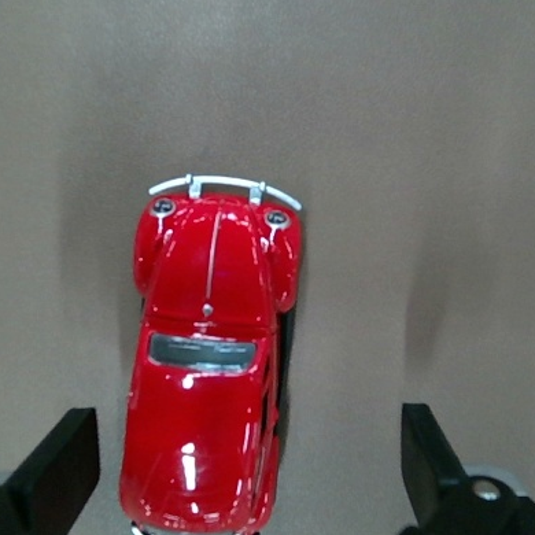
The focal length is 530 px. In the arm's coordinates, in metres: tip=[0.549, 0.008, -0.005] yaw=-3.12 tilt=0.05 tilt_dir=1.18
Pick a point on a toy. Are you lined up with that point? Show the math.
Toy: pixel (206, 362)
Where the gripper would land: (252, 418)
Error right in the image ≈ -0.008 m
Error up in the image ≈ 0.030 m
Image right, in the arm's axes = (cos(yaw), sin(yaw)) = (cos(-3.12), sin(-3.12)) = (-1.000, -0.022)
Image up, in the arm's axes = (-sin(yaw), cos(yaw)) = (0.022, -1.000)
Move = error right * image right + error up * image up = -0.008 * (-1.000, -0.022) + 0.030 * (0.022, -1.000) = (0.009, -0.030) m
New position = tip + move = (0.549, 0.008) + (0.009, -0.030) = (0.558, -0.022) m
Distance to move = sqrt(0.009^2 + (-0.030)^2) = 0.031 m
Lined up (within 0.02 m)? 0.031 >= 0.02, so no
